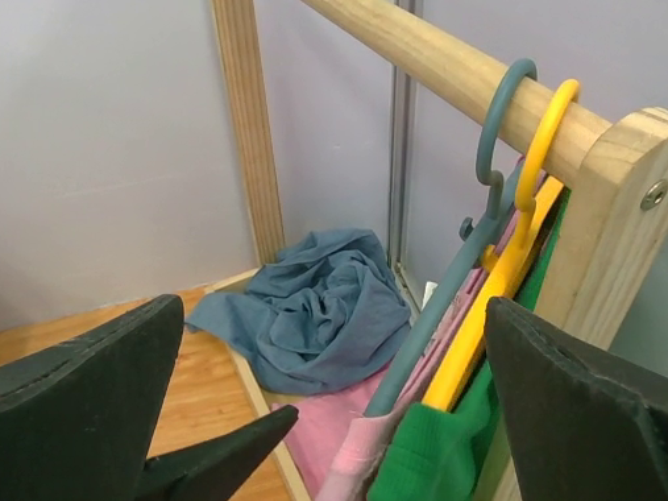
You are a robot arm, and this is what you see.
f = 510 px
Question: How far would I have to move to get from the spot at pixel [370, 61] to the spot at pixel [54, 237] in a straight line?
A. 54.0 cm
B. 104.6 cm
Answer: A. 54.0 cm

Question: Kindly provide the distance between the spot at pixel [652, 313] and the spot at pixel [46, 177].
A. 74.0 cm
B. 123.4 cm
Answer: A. 74.0 cm

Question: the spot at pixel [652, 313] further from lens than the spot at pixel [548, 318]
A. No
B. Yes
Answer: B. Yes

